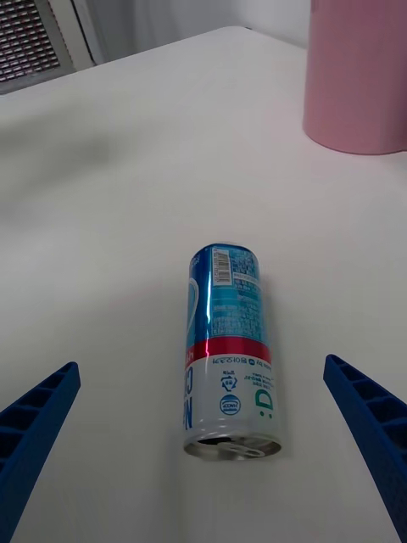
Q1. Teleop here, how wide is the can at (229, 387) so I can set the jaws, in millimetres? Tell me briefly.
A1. Measured across, the can at (229, 387) comes to 49 millimetres.

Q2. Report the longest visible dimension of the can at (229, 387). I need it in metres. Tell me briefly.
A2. Tip to tip, the can at (229, 387) measures about 0.136 metres.

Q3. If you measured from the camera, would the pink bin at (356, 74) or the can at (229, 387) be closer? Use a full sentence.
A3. Depth-wise, of the pink bin at (356, 74) and the can at (229, 387), the nearer is the can.

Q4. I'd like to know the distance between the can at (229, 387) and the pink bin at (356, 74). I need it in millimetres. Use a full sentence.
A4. Going straight from the can at (229, 387) to the pink bin at (356, 74) covers 322 millimetres.

